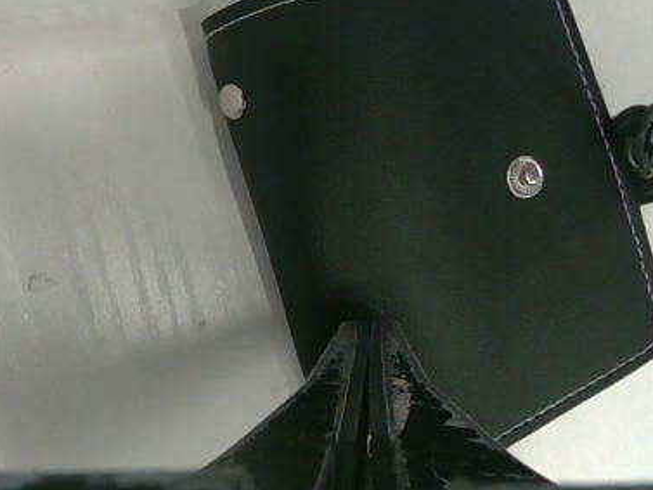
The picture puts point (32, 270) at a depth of 0.13 m.
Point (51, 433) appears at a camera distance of 0.14 m.
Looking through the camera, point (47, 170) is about 0.14 m away.
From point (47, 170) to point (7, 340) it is 0.03 m.
